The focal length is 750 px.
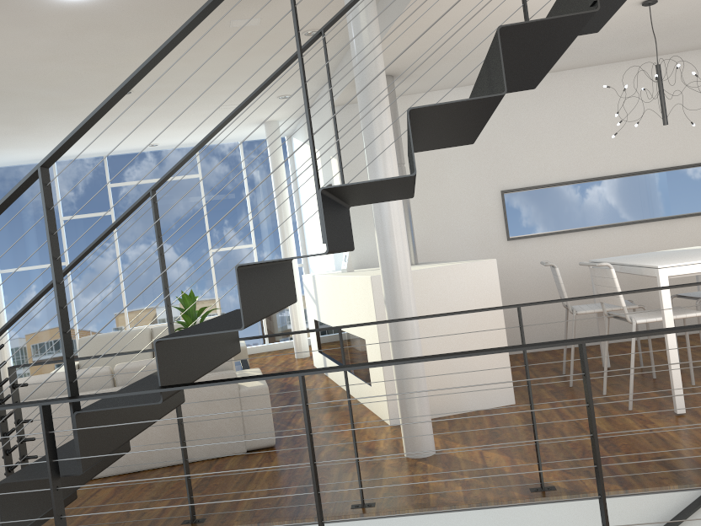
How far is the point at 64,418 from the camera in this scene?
379 centimetres

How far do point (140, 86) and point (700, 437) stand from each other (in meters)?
4.25

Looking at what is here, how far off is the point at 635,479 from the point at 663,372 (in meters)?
2.04

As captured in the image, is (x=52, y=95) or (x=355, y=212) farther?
(x=355, y=212)

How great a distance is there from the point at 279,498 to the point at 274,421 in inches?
61.5

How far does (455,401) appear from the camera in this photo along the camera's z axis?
427 cm

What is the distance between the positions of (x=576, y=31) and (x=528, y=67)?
36 centimetres

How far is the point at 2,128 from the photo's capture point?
242 inches

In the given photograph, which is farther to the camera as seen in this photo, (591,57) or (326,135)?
(326,135)

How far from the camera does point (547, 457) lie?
10.7 feet

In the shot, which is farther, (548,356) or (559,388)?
(548,356)

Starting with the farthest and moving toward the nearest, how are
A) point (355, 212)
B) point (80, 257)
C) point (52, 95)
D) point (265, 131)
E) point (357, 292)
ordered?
point (265, 131) → point (355, 212) → point (52, 95) → point (357, 292) → point (80, 257)

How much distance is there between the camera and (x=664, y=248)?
599 centimetres

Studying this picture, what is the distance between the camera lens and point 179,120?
680 centimetres

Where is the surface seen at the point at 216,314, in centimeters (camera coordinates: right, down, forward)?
(-151, 59, 838)

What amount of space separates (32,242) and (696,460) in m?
7.01

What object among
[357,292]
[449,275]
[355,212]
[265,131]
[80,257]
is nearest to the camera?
[80,257]

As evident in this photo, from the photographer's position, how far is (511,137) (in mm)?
6056

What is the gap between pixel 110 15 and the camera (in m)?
3.91

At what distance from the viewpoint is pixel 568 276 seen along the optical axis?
6.05 metres

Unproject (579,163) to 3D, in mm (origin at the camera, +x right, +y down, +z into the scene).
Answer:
(1819, -795, 6021)

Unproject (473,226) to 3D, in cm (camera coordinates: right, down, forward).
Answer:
(99, -30, 610)

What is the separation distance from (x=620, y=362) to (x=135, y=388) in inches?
153
